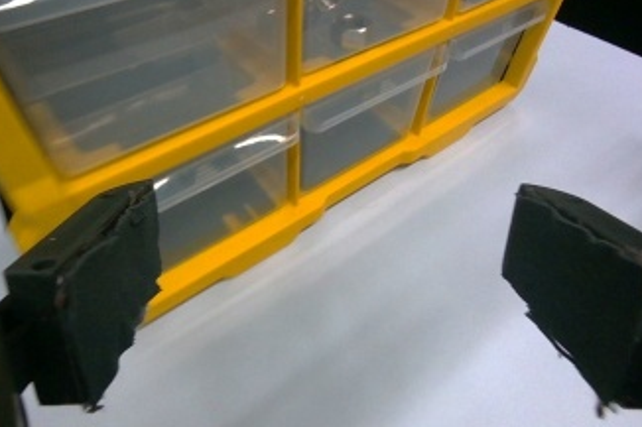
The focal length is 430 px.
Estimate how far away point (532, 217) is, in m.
0.086
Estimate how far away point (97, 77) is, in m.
0.157
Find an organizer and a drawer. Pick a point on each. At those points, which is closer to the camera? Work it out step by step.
Organizer: pixel (245, 77), depth: about 20.2 cm
Drawer: pixel (132, 42), depth: about 15.7 cm
Comparison: 15.7 < 20.2
Closer: drawer
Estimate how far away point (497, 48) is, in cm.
34.2
